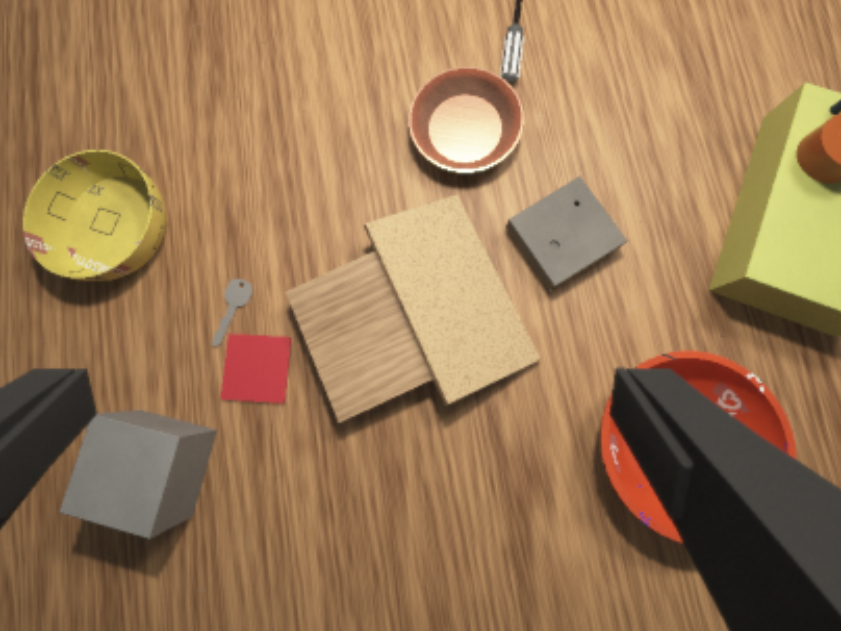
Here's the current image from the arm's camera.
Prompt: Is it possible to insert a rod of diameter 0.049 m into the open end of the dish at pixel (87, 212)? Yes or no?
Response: yes

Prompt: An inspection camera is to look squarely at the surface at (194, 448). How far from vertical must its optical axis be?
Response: 90°

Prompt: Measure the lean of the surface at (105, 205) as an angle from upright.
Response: 90°

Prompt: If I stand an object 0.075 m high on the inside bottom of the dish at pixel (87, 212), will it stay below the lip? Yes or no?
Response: no

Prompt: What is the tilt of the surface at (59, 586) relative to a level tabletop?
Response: 0°

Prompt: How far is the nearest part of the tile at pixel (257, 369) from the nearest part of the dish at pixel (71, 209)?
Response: 0.084 m

